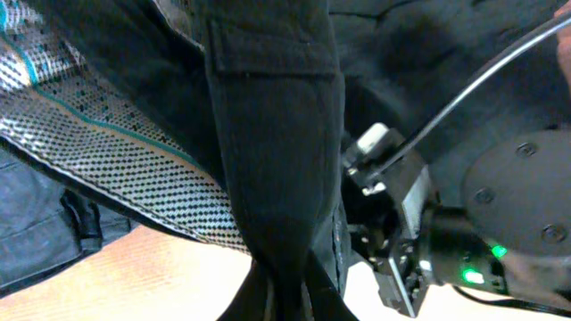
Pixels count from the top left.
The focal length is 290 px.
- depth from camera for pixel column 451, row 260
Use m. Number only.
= 0.192
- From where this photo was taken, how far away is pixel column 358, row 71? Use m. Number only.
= 0.304
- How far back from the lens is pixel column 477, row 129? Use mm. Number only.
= 314
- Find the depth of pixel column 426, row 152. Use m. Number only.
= 0.318
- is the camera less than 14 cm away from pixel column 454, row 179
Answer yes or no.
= no
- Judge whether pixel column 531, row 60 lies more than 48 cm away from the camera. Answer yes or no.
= no
